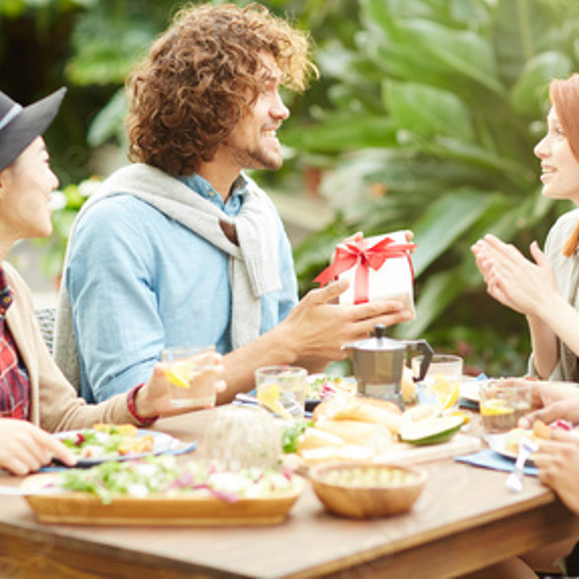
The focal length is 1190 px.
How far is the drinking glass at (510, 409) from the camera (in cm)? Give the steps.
Opposite edges: (478, 406), (534, 406)
Physical size ≈ 11.9 cm
Size in the image = 534 - 478 = 56 px
Distance from the camera = focal length × physical size / size in the image = 1190 × 11.9 / 56 = 252.9 cm
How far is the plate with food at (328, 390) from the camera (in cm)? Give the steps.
Opposite edges: (304, 403), (353, 380)
Physical size ≈ 13.1 cm
Size in the image = √((353 - 304)² + (403 - 380)²) = 54 px
Distance from the camera = focal length × physical size / size in the image = 1190 × 13.1 / 54 = 288.7 cm
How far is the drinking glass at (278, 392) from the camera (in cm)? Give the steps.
Opposite edges: (286, 365), (285, 418)
Physical size ≈ 11.6 cm
Size in the image = √((286 - 285)² + (418 - 365)²) = 53 px
Distance from the camera = focal length × physical size / size in the image = 1190 × 11.6 / 53 = 260.5 cm
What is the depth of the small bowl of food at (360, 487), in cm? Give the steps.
Opposite edges: (309, 481), (426, 481)
Physical size ≈ 19.3 cm
Size in the image = 426 - 309 = 117 px
Distance from the camera = focal length × physical size / size in the image = 1190 × 19.3 / 117 = 196.3 cm
